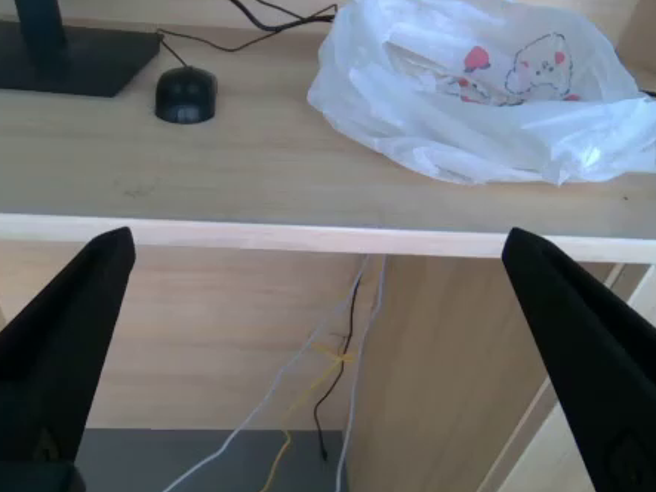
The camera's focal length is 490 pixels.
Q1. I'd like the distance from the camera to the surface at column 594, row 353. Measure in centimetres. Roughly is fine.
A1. About 10 cm.

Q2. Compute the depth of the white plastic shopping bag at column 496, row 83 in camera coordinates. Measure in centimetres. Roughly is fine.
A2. About 56 cm.

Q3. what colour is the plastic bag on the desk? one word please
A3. white

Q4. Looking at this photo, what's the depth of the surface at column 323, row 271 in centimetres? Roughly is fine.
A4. About 96 cm.

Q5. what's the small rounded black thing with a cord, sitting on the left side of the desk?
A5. it's a computer mouse.

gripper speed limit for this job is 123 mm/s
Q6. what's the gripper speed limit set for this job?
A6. the gripper speed limit is 123 mm/s.

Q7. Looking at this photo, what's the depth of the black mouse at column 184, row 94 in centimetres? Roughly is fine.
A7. About 41 cm.

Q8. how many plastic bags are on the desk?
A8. just one

